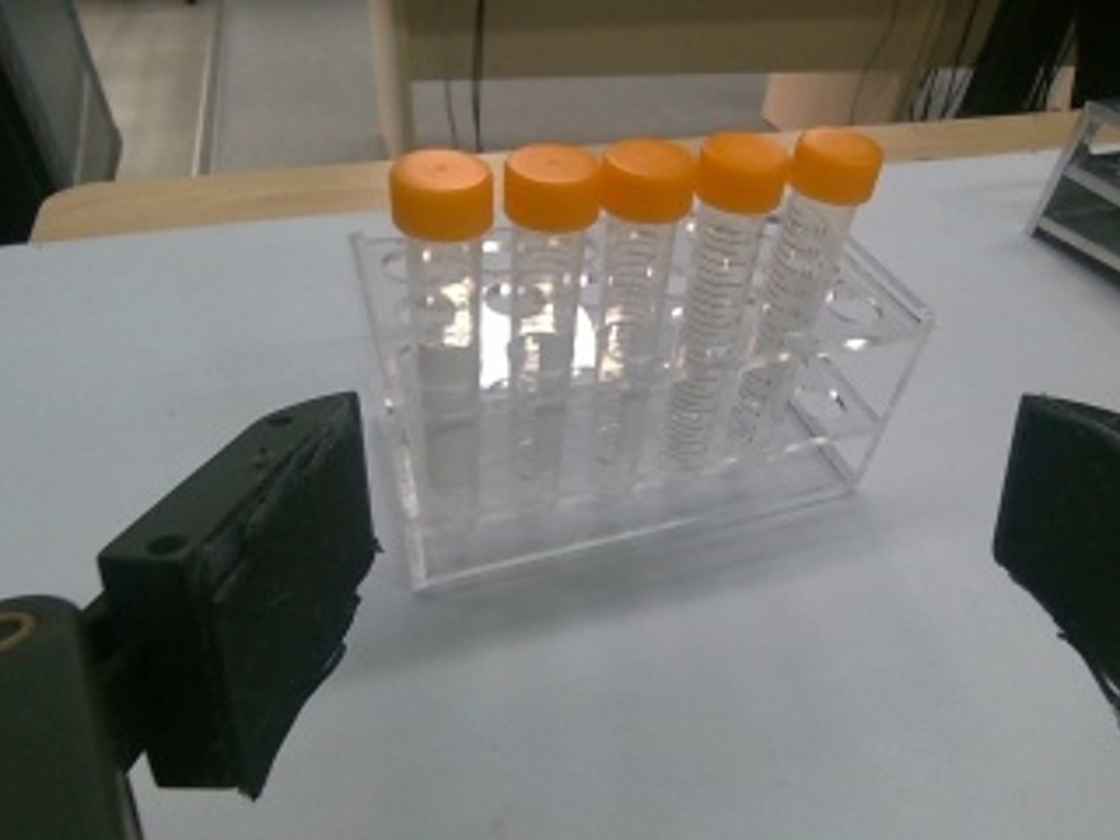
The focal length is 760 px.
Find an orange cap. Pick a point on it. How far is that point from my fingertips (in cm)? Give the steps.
Where the fingertips would meet: at (672, 433), depth ≈ 11.2 cm
Orange cap: at (439, 176), depth ≈ 15.0 cm
Ahead = object depth − fingertip depth = 15.0 − 11.2 = 3.8 cm
Right of the fingertips ≈ -4.3 cm
Down from the fingertips ≈ -5.0 cm
Total distance = √(ahead² + right² + down²) = √(3.8² + (-4.3)² + (-5.0)²) = 7.6 cm
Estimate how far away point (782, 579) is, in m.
0.235
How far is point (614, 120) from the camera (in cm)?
226.9
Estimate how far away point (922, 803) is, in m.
0.188
